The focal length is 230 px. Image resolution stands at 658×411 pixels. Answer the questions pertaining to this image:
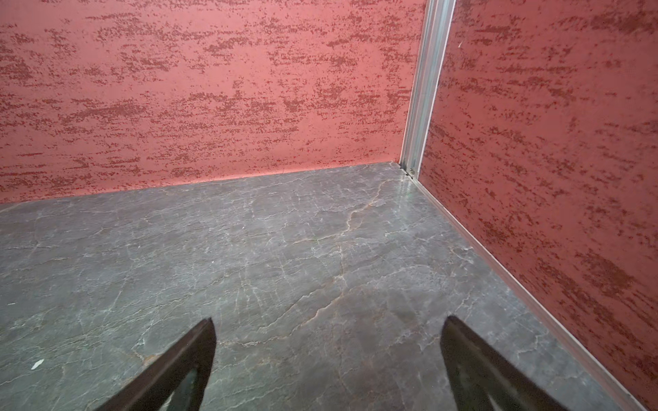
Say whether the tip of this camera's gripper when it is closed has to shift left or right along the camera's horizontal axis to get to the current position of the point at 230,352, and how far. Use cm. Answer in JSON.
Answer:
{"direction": "left", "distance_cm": 8.4}

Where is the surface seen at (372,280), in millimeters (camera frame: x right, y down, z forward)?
(53, 83, 257)

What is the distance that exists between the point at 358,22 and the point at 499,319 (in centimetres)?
42.6

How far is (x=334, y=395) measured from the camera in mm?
177

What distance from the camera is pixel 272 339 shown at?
0.688 feet

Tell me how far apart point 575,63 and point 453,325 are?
295mm

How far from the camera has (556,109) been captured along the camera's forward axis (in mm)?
244

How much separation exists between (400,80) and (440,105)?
0.09m

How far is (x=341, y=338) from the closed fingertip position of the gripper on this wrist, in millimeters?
132

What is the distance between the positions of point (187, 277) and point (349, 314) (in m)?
0.19

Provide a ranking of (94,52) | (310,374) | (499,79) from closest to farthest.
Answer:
(310,374), (499,79), (94,52)

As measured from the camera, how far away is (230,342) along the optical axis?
8.20 inches

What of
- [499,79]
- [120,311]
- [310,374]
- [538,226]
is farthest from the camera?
[499,79]

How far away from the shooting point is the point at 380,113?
463mm

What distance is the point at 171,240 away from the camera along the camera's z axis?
31.3cm

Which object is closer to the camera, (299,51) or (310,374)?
(310,374)

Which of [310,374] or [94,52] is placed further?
[94,52]

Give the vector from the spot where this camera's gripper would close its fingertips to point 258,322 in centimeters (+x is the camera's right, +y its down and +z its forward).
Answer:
(-6.4, 5.8, 12.7)

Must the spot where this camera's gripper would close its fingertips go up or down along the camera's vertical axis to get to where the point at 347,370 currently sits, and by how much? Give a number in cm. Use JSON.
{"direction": "down", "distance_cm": 7.9}

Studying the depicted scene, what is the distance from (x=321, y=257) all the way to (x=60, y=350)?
0.829ft

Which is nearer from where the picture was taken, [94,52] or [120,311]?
[120,311]

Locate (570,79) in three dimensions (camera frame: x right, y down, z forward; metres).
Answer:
(0.246, -0.114, 0.230)

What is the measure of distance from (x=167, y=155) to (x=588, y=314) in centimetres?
62.3

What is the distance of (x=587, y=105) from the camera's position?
21.9 cm

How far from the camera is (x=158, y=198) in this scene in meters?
0.39

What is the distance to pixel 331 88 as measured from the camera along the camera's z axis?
42.0 centimetres

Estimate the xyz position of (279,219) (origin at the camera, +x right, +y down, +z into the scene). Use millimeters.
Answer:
(-68, 25, 344)
